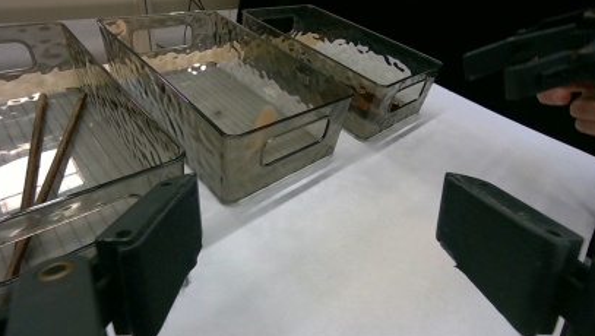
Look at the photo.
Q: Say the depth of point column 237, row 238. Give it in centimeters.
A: Approximately 25.6 centimetres.
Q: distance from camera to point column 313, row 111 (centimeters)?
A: Approximately 27.8 centimetres.
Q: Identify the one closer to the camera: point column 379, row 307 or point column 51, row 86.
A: Point column 379, row 307.
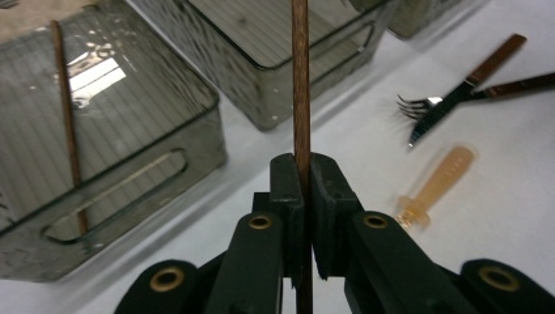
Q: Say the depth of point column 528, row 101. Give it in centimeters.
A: Approximately 27.5 centimetres.
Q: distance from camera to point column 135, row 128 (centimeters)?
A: Approximately 24.2 centimetres.
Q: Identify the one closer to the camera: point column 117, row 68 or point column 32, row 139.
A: Point column 32, row 139.
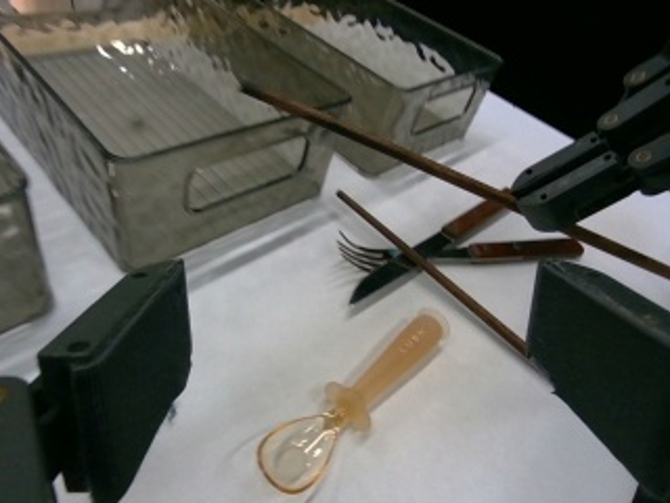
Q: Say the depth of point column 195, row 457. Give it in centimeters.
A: Approximately 18.7 centimetres.
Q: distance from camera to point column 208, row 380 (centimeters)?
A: Approximately 21.2 centimetres.
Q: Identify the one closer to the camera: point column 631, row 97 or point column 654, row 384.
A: Point column 654, row 384.
